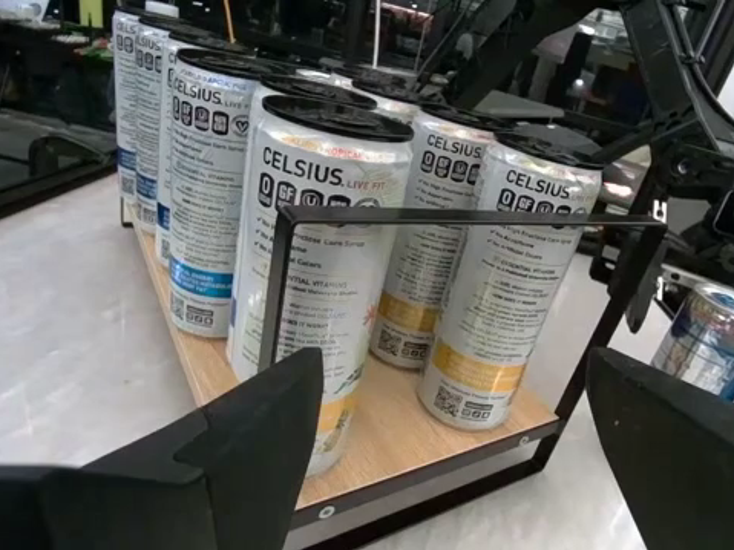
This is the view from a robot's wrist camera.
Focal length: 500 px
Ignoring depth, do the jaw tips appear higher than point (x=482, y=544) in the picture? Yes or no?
Yes.

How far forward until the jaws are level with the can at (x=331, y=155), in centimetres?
6.1 centimetres.

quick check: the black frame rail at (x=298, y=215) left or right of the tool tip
Should be left.

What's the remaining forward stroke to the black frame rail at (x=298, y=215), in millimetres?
44 millimetres or so.

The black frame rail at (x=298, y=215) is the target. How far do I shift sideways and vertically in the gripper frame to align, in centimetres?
To center the black frame rail at (x=298, y=215) on the tool axis, the gripper moves 4.1 centimetres to the left and 2.4 centimetres up.

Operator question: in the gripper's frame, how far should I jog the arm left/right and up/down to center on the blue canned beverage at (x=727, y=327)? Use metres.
It's 0.182 metres to the right and 0.072 metres down in the gripper's frame.

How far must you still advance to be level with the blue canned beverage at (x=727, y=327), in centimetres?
17.3 centimetres from the fingertips.

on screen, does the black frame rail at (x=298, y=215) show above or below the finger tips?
The black frame rail at (x=298, y=215) appears above the finger tips in the picture.

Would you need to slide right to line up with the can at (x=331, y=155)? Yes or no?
No

